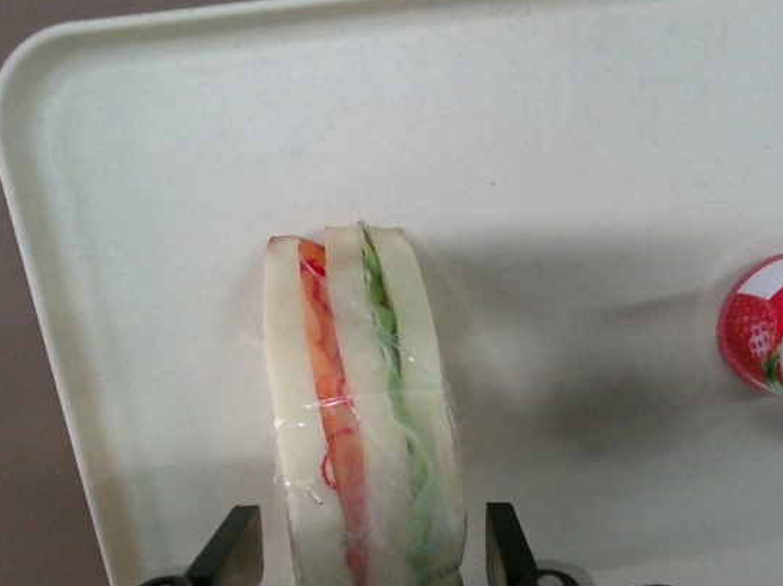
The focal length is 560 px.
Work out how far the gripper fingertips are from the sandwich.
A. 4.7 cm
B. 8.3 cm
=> A
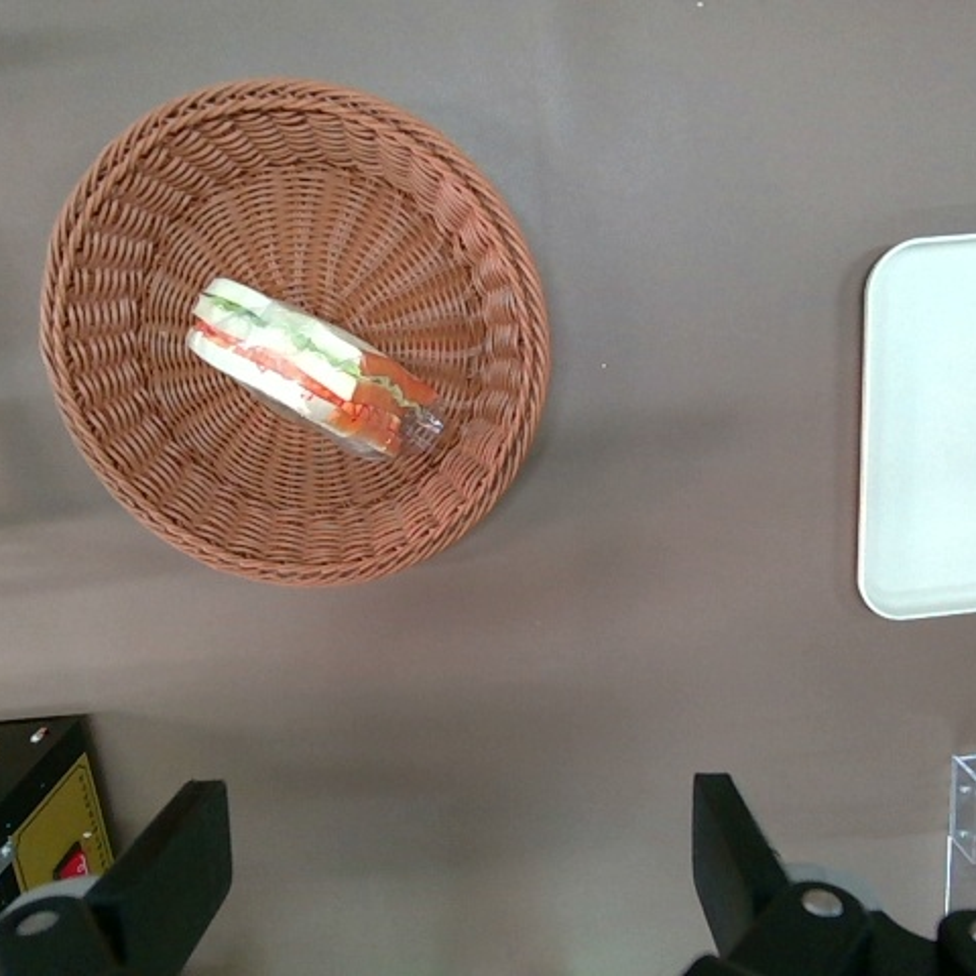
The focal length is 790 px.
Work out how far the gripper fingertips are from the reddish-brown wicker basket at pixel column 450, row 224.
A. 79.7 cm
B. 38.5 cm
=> B
